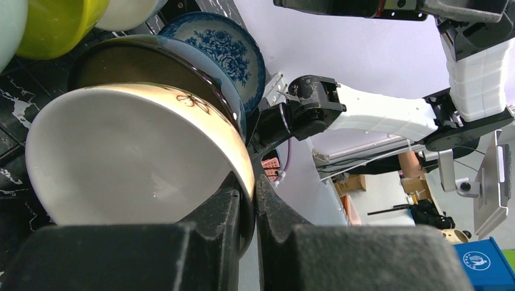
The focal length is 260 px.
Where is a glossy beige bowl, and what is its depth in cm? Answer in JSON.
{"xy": [135, 151], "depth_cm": 14.5}
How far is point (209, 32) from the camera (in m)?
0.276
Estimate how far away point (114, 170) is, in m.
0.147
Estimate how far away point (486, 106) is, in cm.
39.7
